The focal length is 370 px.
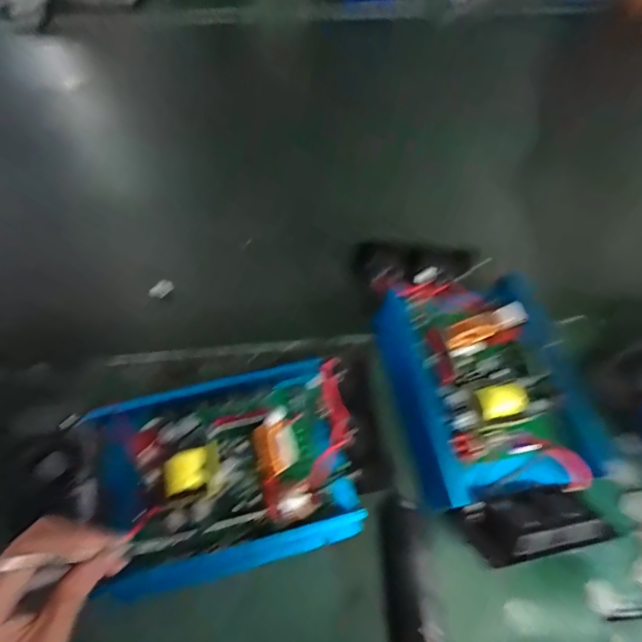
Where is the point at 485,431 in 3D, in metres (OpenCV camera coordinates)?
(0.153, 0.103, 0.348)

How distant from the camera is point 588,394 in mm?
384

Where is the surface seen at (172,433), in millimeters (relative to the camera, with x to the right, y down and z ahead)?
(-132, 100, 332)

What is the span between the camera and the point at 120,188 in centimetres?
109.4

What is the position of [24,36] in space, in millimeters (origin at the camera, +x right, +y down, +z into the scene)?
(-541, -518, 684)

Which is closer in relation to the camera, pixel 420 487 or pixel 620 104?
pixel 420 487

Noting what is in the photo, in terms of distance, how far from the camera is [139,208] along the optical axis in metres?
1.173

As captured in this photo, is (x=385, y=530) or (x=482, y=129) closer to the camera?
(x=385, y=530)

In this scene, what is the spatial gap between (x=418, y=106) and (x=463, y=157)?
0.306 feet

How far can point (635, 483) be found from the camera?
360mm

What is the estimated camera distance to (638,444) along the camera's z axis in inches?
14.79

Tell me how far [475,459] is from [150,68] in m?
1.109

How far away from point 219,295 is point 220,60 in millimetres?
927

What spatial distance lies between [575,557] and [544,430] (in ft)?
0.361

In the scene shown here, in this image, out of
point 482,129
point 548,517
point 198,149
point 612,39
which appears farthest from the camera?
point 198,149

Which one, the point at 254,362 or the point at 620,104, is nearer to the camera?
the point at 254,362

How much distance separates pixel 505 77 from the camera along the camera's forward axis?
0.471 meters

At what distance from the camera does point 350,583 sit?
0.313 metres

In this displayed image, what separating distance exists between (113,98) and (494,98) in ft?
2.925

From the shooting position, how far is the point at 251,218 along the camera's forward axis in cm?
49.9

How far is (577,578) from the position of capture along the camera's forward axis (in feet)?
1.077

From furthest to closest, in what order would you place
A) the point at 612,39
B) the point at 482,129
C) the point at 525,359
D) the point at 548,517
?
1. the point at 612,39
2. the point at 482,129
3. the point at 525,359
4. the point at 548,517

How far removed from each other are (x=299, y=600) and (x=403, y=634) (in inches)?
3.44
